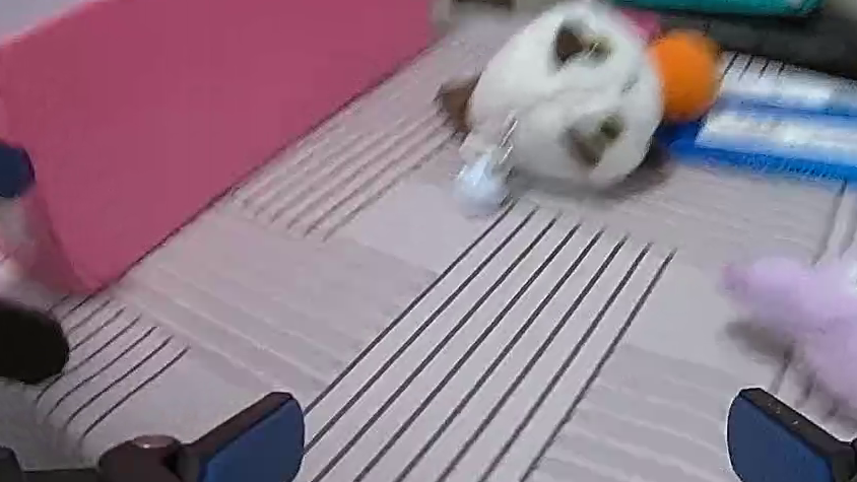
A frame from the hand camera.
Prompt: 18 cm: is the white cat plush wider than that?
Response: No

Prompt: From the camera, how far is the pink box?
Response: 27.2 cm

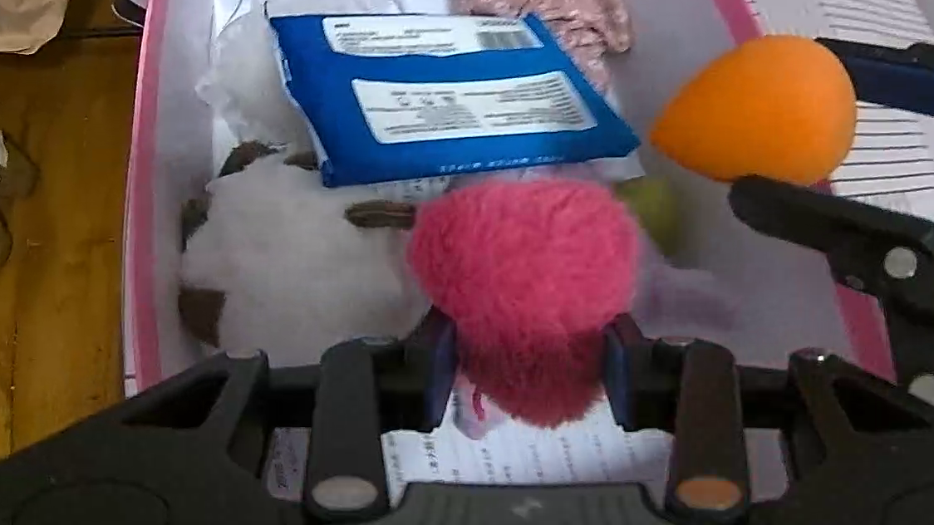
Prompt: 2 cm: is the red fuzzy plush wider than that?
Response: Yes

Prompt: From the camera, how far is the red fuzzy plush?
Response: 14.0 cm

